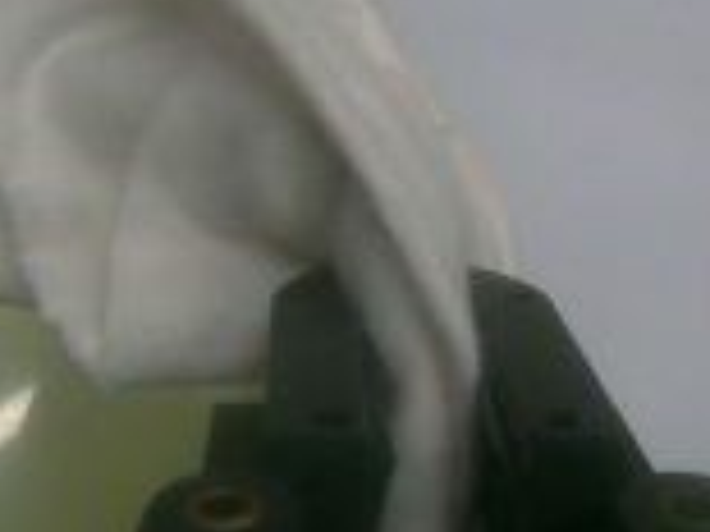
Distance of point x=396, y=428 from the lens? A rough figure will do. around 9 centimeters
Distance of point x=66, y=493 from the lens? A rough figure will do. around 26 centimeters
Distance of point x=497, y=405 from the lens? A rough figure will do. around 8 centimeters
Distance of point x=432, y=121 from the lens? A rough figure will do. around 12 centimeters
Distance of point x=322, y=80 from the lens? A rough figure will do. around 10 centimeters
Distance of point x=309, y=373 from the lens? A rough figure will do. around 9 centimeters
